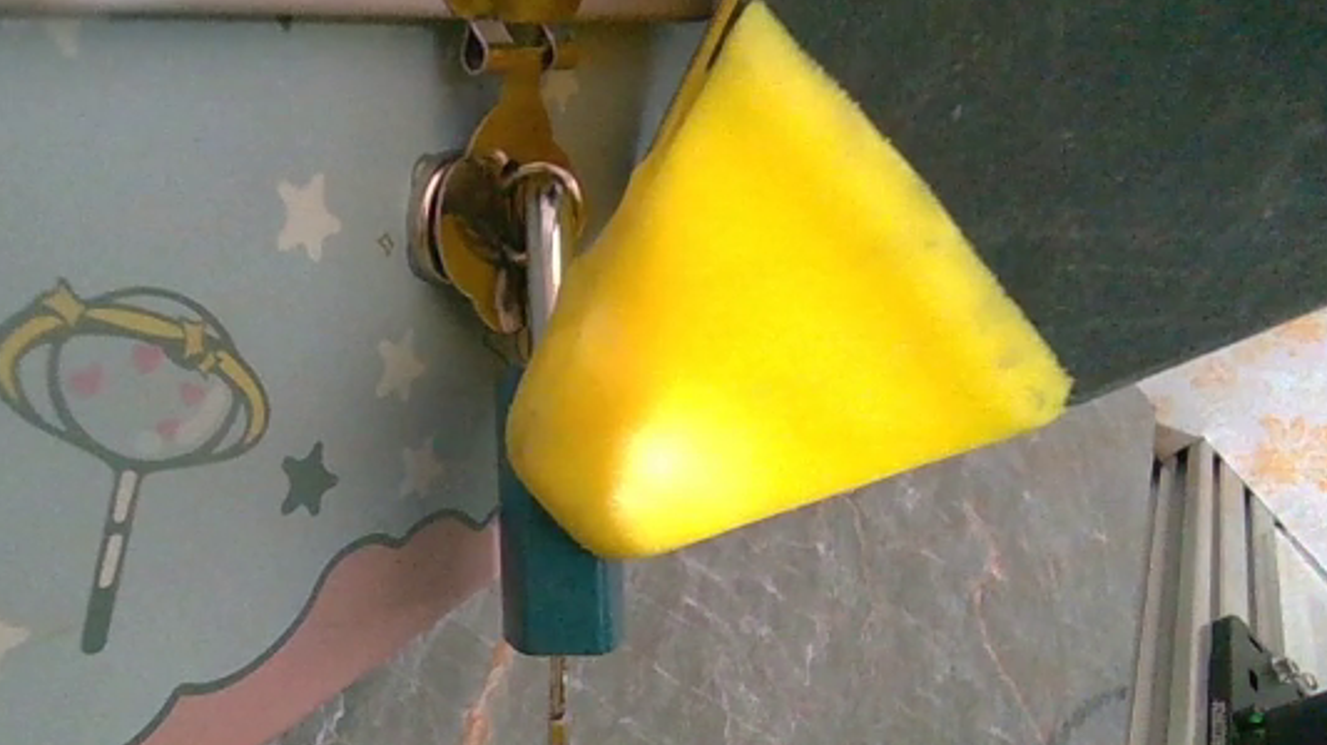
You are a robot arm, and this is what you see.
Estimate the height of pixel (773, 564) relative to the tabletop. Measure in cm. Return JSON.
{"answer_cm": 0.0}
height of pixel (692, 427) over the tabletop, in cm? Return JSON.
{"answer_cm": 12.6}
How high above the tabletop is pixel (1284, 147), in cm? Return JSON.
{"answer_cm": 16.2}
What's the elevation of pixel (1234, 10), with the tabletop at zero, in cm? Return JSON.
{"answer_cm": 16.4}
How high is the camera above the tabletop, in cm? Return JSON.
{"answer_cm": 16.5}
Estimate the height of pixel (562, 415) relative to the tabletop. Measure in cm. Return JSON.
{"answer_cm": 12.0}
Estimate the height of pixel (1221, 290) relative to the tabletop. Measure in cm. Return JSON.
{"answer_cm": 15.4}
